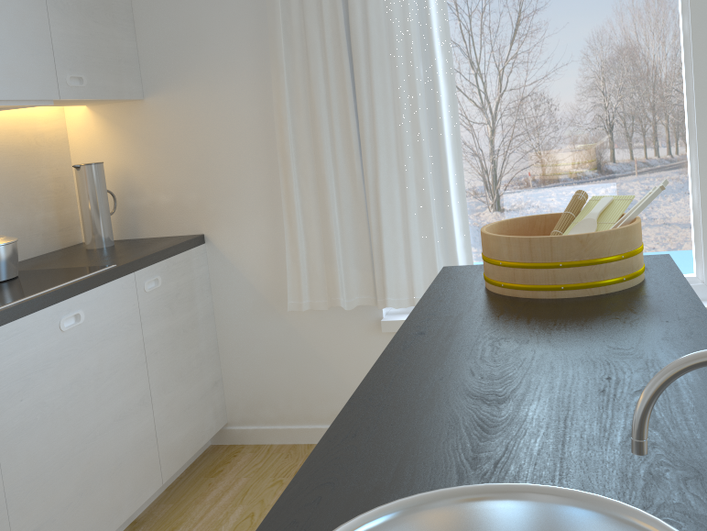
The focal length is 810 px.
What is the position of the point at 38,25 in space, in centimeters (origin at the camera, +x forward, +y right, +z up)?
(282, -109, 84)

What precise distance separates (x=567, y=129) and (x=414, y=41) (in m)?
0.70

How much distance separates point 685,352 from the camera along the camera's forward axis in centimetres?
132

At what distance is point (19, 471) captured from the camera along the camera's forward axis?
2.37 metres

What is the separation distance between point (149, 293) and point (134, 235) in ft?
2.07

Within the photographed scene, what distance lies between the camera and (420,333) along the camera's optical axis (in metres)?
1.61

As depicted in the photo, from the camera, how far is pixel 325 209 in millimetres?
3277

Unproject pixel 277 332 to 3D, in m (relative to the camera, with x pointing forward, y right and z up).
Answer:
(3.55, -0.32, -0.29)

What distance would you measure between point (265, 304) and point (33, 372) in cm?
124

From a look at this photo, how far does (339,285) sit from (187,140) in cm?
92

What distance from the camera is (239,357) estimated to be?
3.62 meters

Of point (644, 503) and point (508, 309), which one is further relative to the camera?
point (508, 309)

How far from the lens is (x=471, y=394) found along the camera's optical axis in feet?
4.07

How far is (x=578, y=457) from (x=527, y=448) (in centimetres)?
7

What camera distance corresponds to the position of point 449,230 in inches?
125

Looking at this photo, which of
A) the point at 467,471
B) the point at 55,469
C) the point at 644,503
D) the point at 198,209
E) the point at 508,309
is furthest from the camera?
the point at 198,209

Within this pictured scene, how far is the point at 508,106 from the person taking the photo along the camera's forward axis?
3204 mm

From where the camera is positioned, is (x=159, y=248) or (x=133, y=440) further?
(x=159, y=248)

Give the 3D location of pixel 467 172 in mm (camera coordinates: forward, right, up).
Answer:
(3299, 469, 380)

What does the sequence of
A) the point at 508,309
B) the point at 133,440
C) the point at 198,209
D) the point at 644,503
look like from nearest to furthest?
the point at 644,503, the point at 508,309, the point at 133,440, the point at 198,209

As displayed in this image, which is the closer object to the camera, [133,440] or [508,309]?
[508,309]

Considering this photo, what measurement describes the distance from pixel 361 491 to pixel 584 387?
42 centimetres

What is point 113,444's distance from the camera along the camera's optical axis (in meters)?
2.82
